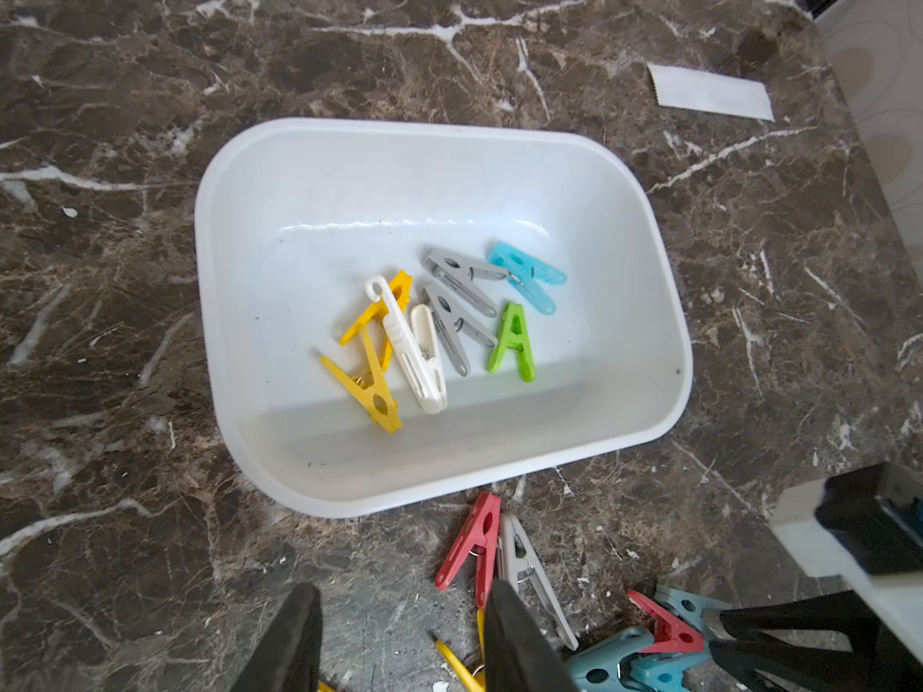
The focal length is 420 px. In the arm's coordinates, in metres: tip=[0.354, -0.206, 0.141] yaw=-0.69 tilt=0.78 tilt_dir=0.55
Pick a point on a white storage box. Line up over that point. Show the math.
White storage box: pixel (211, 257)
Where the gripper would land: (325, 541)
Error right in the picture ≈ -0.057 m
Error up in the picture ≈ 0.107 m
Picture right, in the arm's axes = (cos(yaw), sin(yaw)) = (cos(-0.69), sin(-0.69)) = (0.771, -0.637)
Picture up, in the arm's axes = (-sin(yaw), cos(yaw)) = (0.637, 0.771)
Move = error right * picture right + error up * picture up = -0.057 * (0.771, -0.637) + 0.107 * (0.637, 0.771) = (0.024, 0.119) m
New position = tip + move = (0.354, -0.206) + (0.024, 0.119) = (0.378, -0.087) m
Length of the move = sqrt(0.024^2 + 0.119^2) = 0.121 m
Lined up before the move (within 0.02 m)? 0.121 >= 0.02, so no
